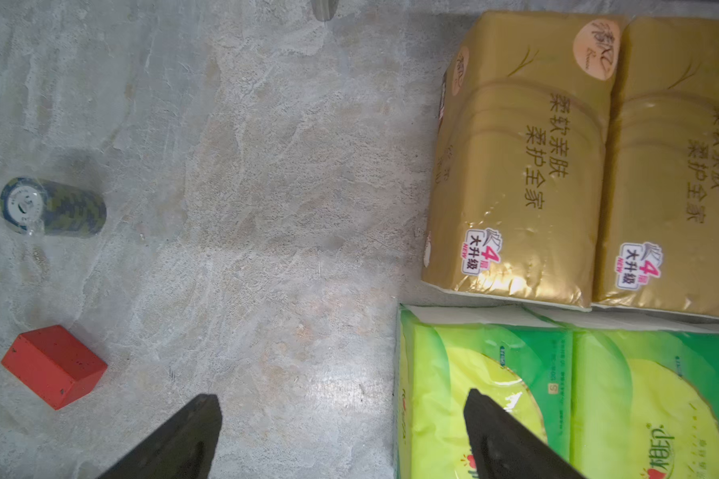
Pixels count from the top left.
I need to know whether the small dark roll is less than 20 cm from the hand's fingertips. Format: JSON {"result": false}
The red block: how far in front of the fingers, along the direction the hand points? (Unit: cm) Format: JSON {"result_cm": 8.4}
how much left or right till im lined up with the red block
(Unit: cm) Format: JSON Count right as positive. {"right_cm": -22.4}
